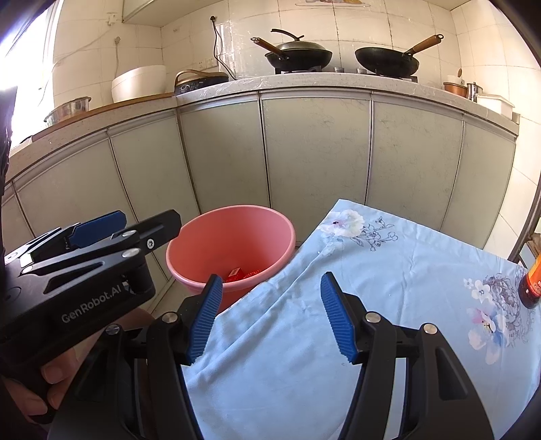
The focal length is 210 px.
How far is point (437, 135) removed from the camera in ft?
1.703

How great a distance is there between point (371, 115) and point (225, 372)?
760 mm

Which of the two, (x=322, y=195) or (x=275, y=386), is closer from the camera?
(x=275, y=386)

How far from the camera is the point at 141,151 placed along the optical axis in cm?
60.7

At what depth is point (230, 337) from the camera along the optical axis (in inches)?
7.80

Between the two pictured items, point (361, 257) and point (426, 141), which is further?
point (426, 141)

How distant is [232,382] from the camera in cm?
15.8

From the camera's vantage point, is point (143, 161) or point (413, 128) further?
point (143, 161)

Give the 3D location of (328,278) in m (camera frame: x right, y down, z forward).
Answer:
(0.031, 0.030, 0.107)

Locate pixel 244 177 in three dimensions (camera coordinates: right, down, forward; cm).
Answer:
(-11.0, -19.4, 85.0)

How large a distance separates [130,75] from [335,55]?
3.644 ft

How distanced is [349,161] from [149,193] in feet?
2.448

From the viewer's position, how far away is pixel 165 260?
31.16 inches

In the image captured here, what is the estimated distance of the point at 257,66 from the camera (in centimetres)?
102.8

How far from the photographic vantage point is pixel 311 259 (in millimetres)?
291

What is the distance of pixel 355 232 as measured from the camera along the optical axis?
327 millimetres

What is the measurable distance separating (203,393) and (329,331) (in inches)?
5.88

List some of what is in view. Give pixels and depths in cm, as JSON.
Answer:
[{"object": "blue floral cloth", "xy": [372, 305], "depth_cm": 22.0}]
